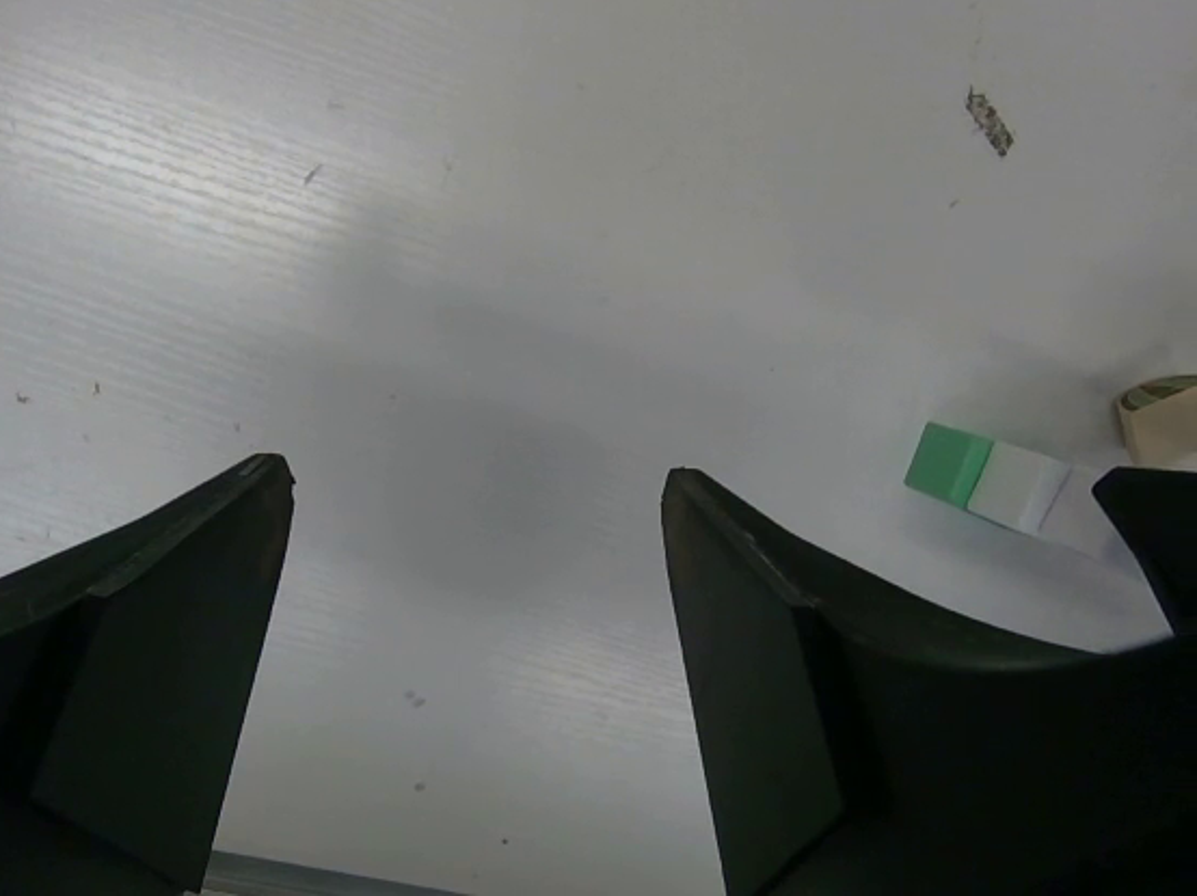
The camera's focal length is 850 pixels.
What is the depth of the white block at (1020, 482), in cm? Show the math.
Actual span ≈ 3.0 cm
Endpoints: (1004, 523), (1033, 451)
Apparent span = √((1033 − 1004)² + (523 − 451)²) = 78 px
Distance from the camera = focal length × actual span ÷ apparent span = 850 × 3.0 ÷ 78 = 32.7 cm
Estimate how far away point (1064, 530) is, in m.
0.310
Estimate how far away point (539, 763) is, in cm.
36.2
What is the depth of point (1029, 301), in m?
0.367
